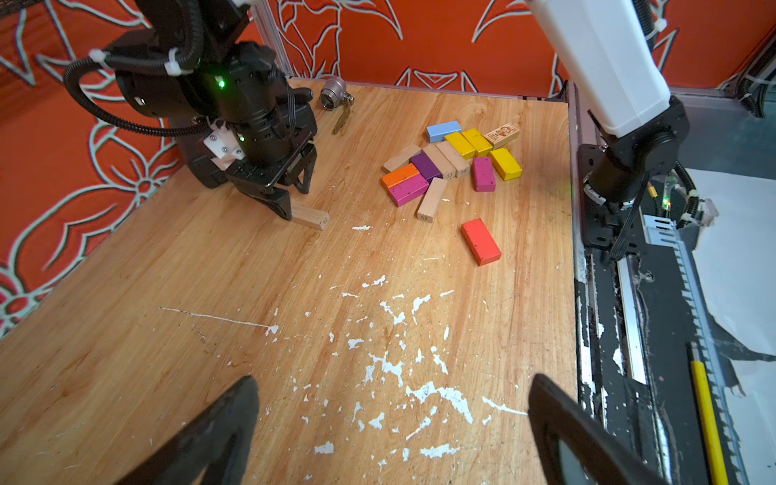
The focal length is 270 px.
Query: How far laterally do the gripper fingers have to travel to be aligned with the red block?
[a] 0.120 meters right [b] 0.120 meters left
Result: a
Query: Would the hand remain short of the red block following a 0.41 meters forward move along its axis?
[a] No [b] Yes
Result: a
